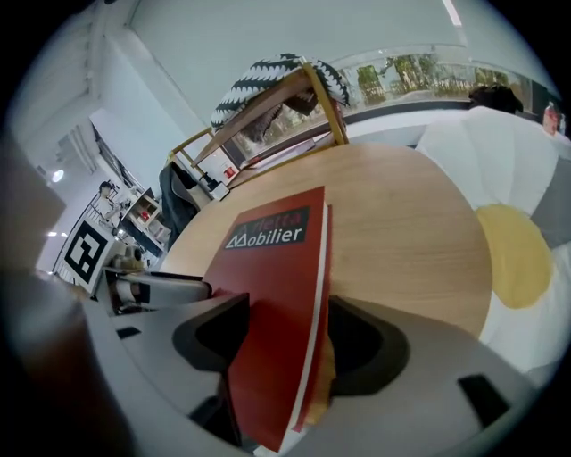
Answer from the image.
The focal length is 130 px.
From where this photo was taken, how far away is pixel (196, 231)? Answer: ~0.472 m.
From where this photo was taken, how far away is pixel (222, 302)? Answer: ~0.068 m.
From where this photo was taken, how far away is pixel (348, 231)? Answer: ~0.151 m.
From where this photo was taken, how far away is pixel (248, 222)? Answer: ~0.159 m.
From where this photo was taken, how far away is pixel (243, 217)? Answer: ~0.174 m.
